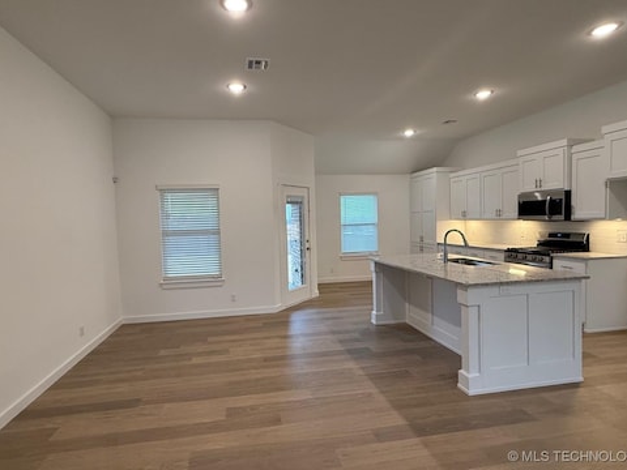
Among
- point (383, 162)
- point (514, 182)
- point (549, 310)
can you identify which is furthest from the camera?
point (383, 162)

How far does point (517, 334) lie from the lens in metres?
3.01

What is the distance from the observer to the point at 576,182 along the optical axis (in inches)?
187

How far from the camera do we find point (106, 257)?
4503mm

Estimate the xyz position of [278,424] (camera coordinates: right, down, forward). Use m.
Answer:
(-0.25, 1.33, 2.50)

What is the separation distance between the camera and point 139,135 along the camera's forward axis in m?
4.96

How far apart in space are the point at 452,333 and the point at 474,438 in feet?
5.26

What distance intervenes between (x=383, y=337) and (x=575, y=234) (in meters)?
3.10

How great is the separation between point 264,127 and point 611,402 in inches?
190

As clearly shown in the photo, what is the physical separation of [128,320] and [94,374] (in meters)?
1.75

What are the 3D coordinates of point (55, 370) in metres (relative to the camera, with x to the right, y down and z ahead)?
(-2.41, 1.26, 3.20)

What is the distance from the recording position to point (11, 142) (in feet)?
8.72

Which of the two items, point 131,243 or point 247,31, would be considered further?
point 131,243

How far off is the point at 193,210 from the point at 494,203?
16.1ft

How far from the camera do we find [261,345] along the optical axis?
410 centimetres

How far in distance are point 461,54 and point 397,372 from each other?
2999 mm

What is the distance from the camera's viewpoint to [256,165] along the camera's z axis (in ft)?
17.6

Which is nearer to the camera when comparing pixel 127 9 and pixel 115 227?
pixel 127 9

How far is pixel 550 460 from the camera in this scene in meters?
2.17

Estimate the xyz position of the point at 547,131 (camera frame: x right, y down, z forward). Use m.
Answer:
(3.41, -1.52, 5.49)

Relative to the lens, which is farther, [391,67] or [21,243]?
[391,67]

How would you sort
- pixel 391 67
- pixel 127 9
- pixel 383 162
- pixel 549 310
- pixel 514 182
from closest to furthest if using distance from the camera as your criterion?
pixel 127 9, pixel 549 310, pixel 391 67, pixel 514 182, pixel 383 162

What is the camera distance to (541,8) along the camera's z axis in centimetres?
273
